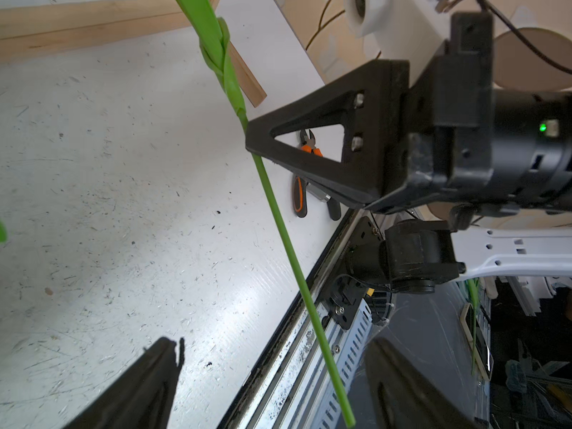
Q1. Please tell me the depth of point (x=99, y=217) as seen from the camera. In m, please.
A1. 0.214 metres

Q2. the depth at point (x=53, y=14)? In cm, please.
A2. 20.3 centimetres

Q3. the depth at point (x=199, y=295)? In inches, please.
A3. 10.0 inches

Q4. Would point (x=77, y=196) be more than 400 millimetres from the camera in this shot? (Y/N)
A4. N

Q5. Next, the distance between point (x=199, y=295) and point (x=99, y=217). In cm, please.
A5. 11.9 centimetres

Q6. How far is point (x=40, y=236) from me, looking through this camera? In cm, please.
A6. 18.6 centimetres

